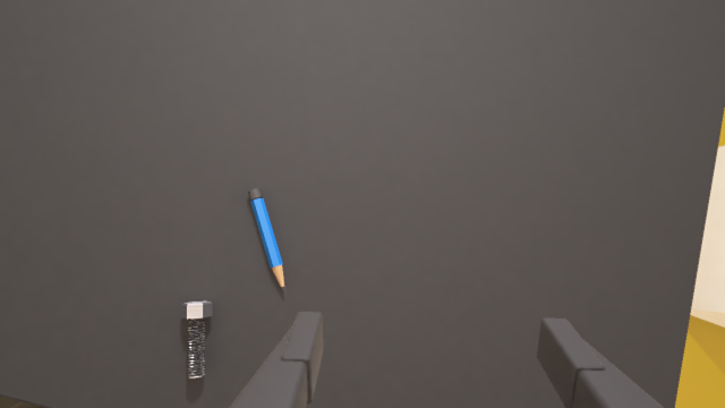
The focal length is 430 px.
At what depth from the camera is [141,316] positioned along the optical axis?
12.58 inches

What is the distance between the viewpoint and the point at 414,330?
0.358 metres

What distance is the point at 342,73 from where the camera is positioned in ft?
1.233

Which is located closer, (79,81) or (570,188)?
(79,81)

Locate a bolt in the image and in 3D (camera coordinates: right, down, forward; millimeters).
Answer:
[196,334], at (-121, 95, 313)

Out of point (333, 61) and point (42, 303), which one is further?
point (333, 61)

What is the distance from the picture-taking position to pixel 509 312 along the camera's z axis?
376 millimetres

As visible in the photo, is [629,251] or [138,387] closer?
[138,387]

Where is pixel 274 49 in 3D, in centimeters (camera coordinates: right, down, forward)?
(-7.5, -13.2, 36.7)

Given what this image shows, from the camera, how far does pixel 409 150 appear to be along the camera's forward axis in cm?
37.8

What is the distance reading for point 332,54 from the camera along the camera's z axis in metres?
0.376

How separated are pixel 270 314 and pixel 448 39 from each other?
291 millimetres

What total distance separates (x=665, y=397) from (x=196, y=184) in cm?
45.6

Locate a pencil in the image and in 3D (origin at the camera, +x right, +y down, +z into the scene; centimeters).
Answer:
(267, 235), at (-7.4, 2.4, 33.6)

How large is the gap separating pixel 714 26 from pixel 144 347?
63.5 centimetres

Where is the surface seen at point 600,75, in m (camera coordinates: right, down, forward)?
(0.237, -0.128, 0.428)

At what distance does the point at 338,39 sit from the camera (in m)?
0.379

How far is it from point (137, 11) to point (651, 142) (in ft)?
1.599

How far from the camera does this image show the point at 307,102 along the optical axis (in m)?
0.366
